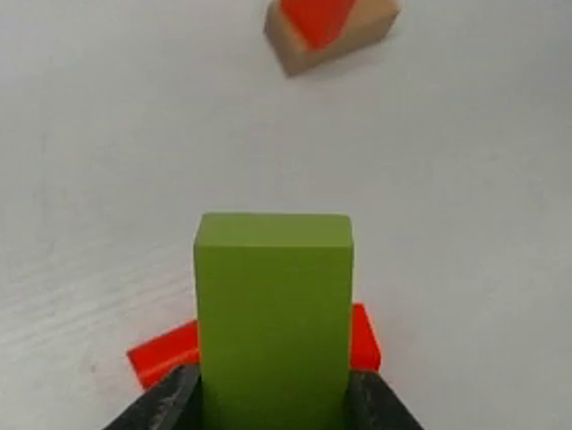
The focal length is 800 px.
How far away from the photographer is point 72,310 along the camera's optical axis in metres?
0.308

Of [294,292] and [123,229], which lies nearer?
[294,292]

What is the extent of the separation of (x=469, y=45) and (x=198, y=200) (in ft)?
0.469

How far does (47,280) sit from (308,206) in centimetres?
10.9

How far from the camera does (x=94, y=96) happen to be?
33.1cm

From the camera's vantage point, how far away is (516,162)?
356 millimetres

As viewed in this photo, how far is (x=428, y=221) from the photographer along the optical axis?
342 millimetres

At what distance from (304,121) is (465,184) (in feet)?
0.247

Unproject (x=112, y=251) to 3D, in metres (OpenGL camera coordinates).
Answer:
(-0.068, -0.015, -0.316)

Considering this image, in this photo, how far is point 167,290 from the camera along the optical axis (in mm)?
316

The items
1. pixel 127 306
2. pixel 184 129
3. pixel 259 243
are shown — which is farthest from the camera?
pixel 184 129

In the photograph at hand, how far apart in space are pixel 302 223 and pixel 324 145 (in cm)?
21.6

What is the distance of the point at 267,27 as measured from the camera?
0.344m

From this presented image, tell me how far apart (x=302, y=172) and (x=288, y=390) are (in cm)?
21.2

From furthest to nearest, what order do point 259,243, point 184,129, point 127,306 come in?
1. point 184,129
2. point 127,306
3. point 259,243

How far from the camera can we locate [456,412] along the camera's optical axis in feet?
1.062

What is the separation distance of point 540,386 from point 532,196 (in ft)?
0.275

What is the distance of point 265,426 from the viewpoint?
134 mm

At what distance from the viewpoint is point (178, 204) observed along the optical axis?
32.6cm

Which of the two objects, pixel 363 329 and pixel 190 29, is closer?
pixel 363 329

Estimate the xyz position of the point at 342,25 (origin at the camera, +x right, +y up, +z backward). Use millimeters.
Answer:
(23, 74, -322)

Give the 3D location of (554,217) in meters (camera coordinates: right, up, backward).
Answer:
(0.120, -0.001, -0.353)

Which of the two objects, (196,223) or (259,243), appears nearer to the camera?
(259,243)
